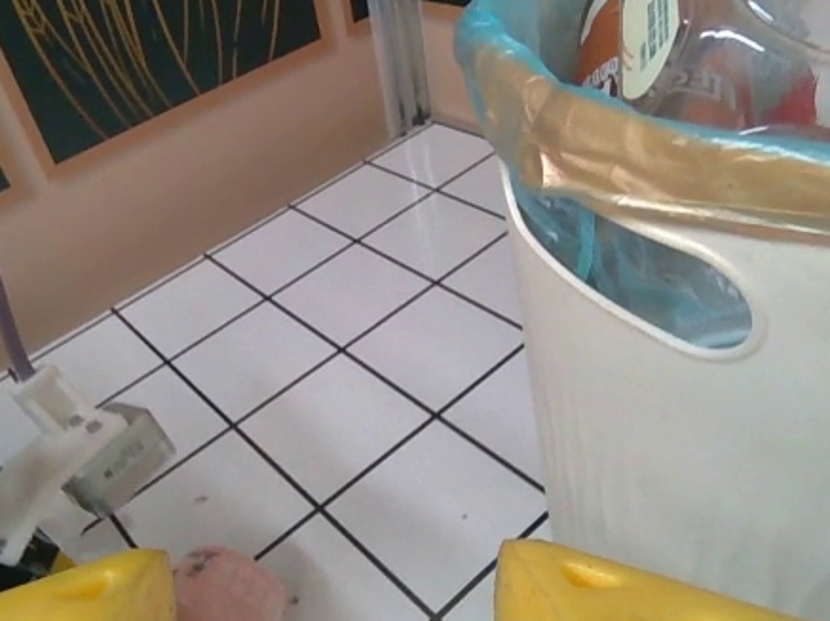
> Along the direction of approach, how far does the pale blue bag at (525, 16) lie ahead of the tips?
about 0.18 m
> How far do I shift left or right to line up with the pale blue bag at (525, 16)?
right 0.06 m
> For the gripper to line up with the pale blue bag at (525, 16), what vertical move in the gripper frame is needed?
up 0.05 m
